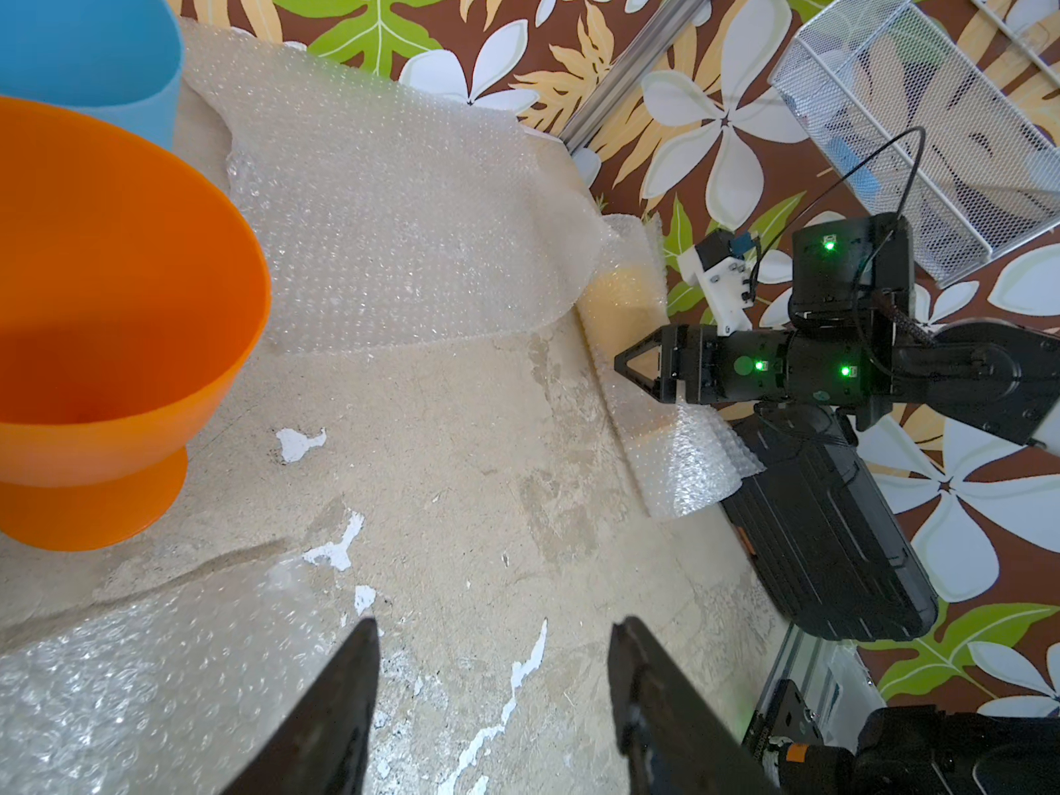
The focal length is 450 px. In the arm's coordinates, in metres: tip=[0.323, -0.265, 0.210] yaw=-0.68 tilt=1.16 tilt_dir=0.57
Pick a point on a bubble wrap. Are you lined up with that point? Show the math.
Bubble wrap: at (143, 702)
Going straight down, the gripper lands at: (277, 682)
Error right in the image ≈ -0.055 m
Error up in the image ≈ -0.008 m
Image right, in the arm's axes = (cos(yaw), sin(yaw)) = (cos(-0.68), sin(-0.68)) = (0.778, -0.629)
Image up, in the arm's axes = (-sin(yaw), cos(yaw)) = (0.629, 0.778)
Move = error right × image right + error up × image up = -0.055 × (0.778, -0.629) + (-0.008) × (0.629, 0.778) = (-0.048, 0.028) m
Target = tip + move = (0.323, -0.265) + (-0.048, 0.028) = (0.275, -0.237) m
Distance to move = √((-0.048)² + 0.028²) = 0.056 m
Lined up (within 0.02 m)? 0.056 ≥ 0.02, so no
